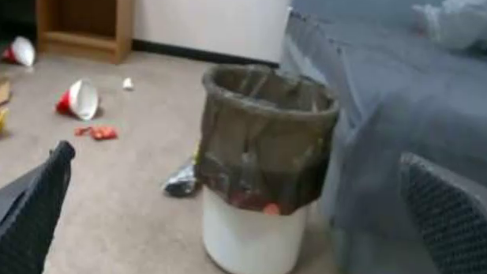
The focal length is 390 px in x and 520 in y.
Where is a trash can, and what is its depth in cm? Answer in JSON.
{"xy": [268, 122], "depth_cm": 58.7}
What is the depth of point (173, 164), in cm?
103.8
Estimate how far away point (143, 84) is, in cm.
158.1
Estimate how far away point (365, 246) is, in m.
0.715
